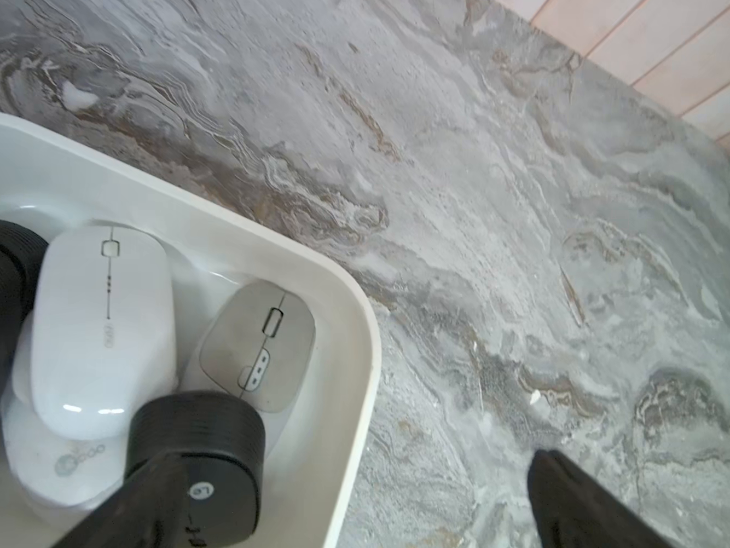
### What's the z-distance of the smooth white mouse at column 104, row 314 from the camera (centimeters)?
around 18 centimeters

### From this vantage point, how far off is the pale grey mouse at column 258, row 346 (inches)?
around 8 inches

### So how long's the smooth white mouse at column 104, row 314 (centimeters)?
around 11 centimeters

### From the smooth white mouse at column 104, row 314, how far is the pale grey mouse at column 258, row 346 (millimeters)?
around 76 millimeters

